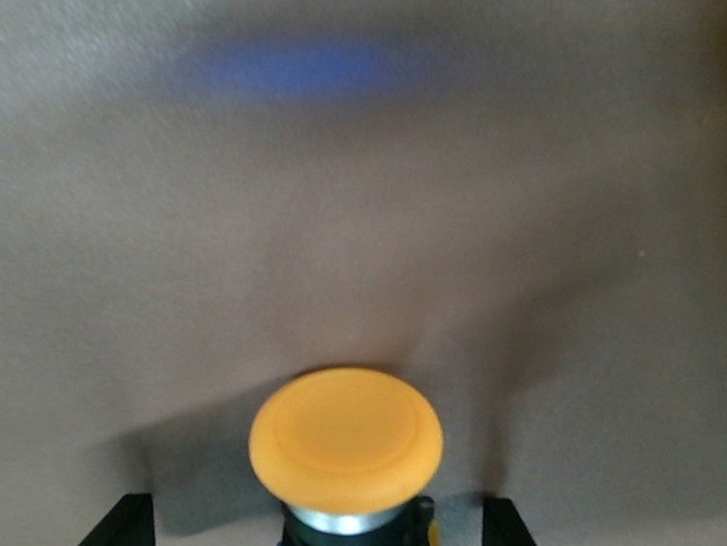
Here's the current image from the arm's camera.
How long is a straight line from the fingertips to the yellow-orange cap? Use mm. No need to be exact. 65 millimeters
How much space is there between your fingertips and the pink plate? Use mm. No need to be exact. Not found
